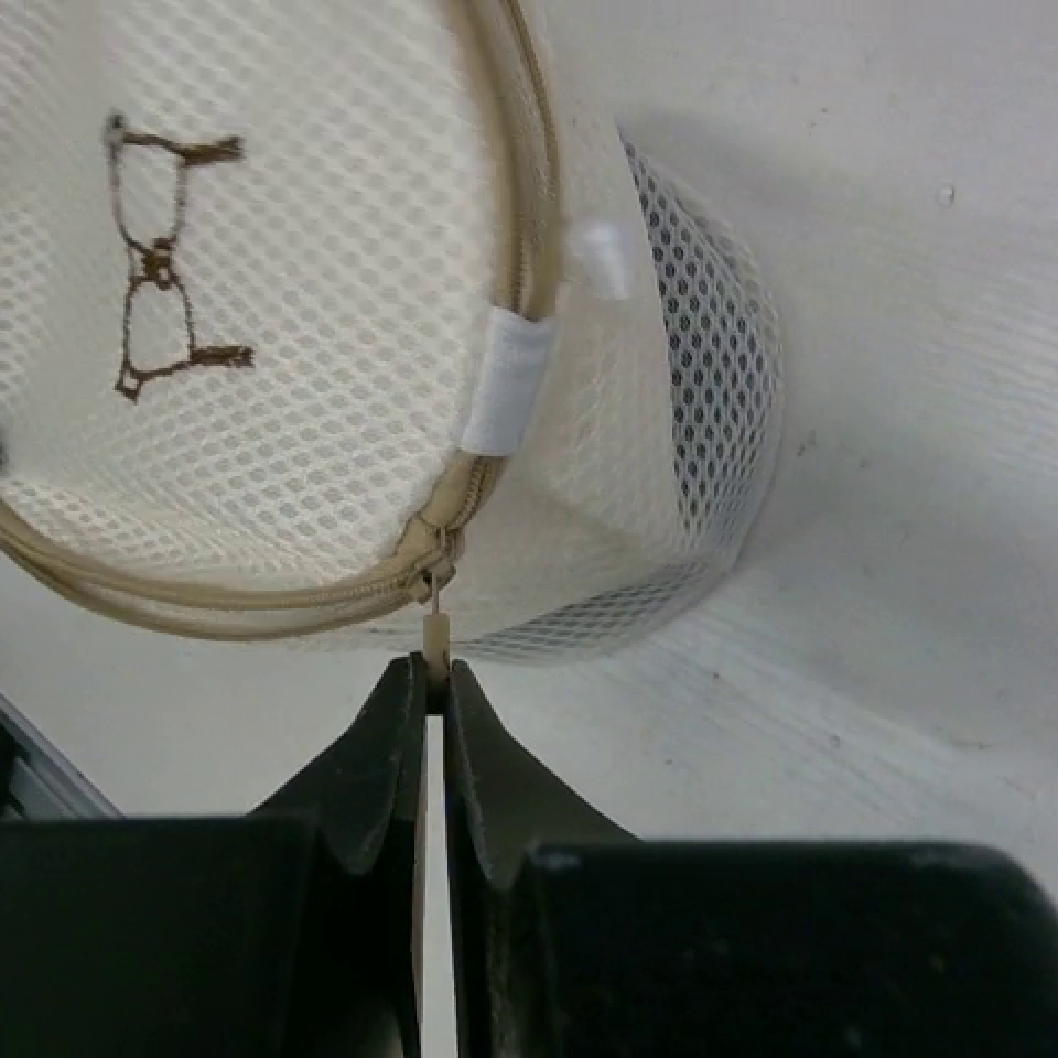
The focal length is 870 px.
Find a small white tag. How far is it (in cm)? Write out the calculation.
Pixel: (519, 342)
Opposite edges: (492, 456), (526, 321)
Apparent span = √((526 − 492)² + (456 − 321)²) = 139 px
Actual span ≈ 2.1 cm
Distance from the camera = focal length × actual span / apparent span = 870 × 2.1 / 139 = 13.1 cm
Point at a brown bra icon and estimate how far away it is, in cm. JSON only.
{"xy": [155, 276], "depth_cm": 15.8}
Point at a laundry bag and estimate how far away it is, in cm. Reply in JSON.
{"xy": [331, 325], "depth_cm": 14.2}
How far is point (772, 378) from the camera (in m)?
0.220
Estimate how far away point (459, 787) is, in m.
0.089
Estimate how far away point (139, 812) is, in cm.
39.3
